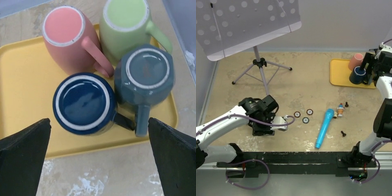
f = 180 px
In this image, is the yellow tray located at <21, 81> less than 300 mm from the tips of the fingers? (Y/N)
Y.

